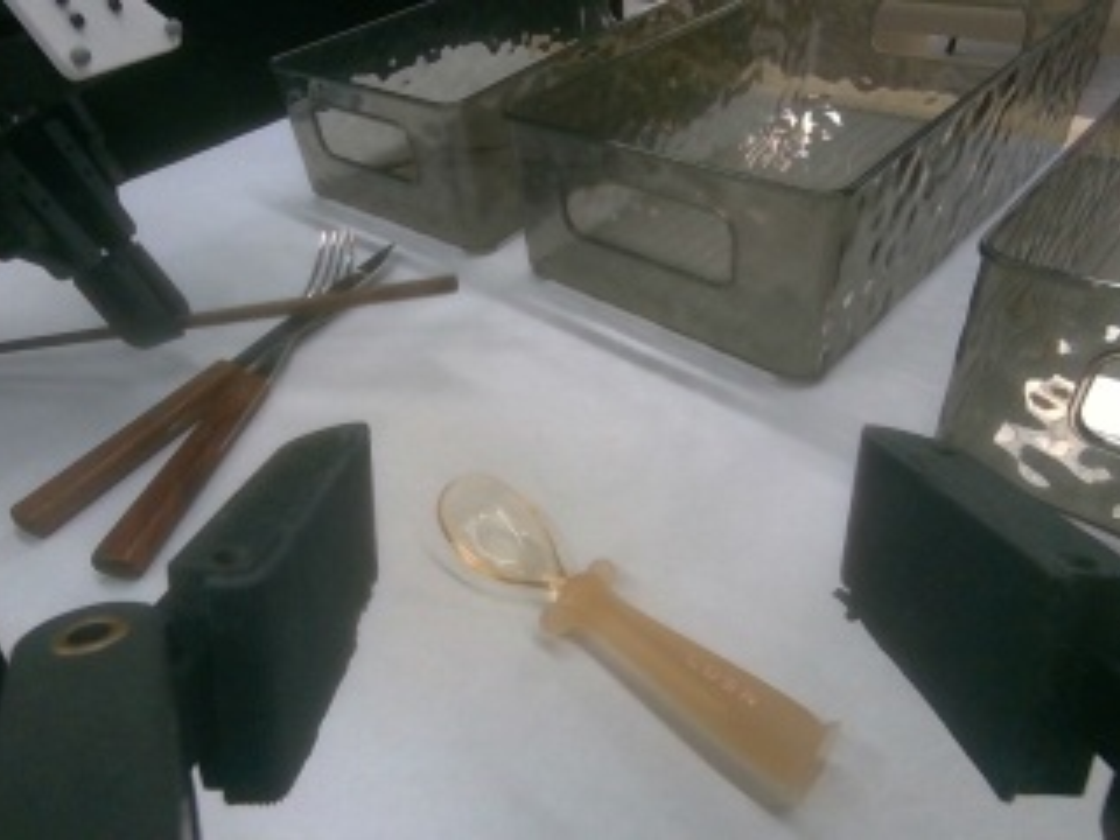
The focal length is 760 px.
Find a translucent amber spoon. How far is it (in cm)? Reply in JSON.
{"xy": [757, 729], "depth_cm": 17.7}
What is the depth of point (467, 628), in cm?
22.1
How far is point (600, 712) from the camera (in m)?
0.198
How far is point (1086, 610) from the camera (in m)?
0.068
